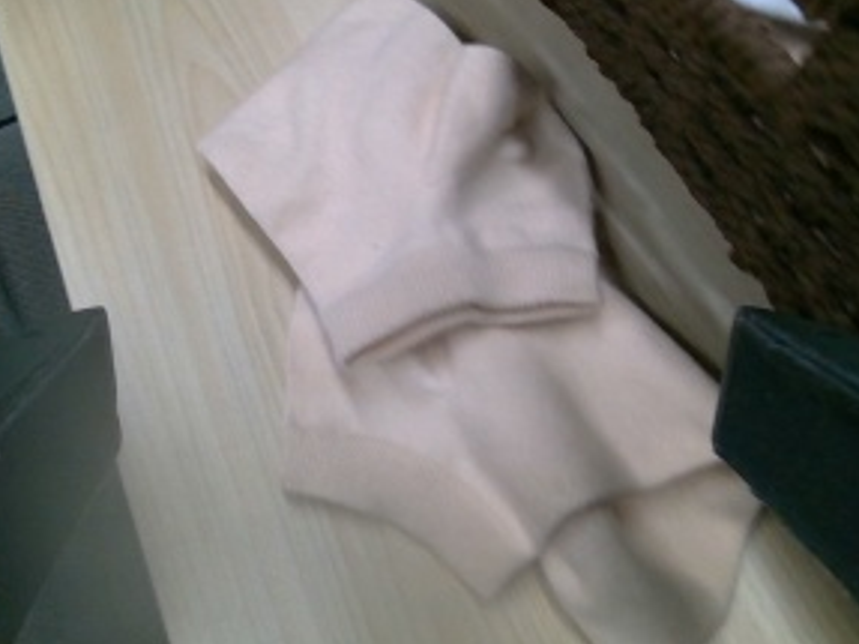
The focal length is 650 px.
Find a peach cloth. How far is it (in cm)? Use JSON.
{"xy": [507, 432], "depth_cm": 16.9}
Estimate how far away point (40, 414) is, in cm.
7.1
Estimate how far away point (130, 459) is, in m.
0.193
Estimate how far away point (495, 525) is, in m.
0.164
